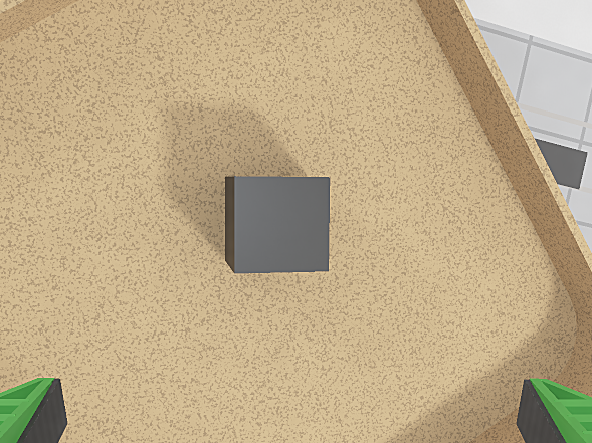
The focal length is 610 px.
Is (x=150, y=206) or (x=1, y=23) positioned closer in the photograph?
(x=1, y=23)

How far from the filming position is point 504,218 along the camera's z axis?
292 mm

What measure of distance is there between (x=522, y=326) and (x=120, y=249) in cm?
19.3

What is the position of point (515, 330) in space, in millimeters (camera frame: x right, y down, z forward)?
(107, 53, 297)

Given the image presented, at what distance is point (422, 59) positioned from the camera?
0.278m

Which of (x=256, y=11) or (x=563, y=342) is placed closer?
(x=256, y=11)

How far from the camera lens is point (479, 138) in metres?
0.286

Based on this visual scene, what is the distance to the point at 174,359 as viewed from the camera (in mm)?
264

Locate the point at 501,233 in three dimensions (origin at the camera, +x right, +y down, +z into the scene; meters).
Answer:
(0.098, 0.006, 0.292)

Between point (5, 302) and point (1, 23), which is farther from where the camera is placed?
point (5, 302)

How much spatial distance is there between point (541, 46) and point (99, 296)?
0.233 metres

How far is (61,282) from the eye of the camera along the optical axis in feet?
0.827

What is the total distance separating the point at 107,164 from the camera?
25.3 centimetres

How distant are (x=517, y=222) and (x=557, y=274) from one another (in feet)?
0.113

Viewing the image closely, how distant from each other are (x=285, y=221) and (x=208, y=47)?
84 mm

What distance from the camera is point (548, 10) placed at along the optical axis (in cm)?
29.3

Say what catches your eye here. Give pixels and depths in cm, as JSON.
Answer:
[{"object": "block", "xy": [276, 224], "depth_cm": 23.2}, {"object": "tray", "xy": [283, 355], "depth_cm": 27.4}]

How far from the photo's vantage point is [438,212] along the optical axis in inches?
11.21
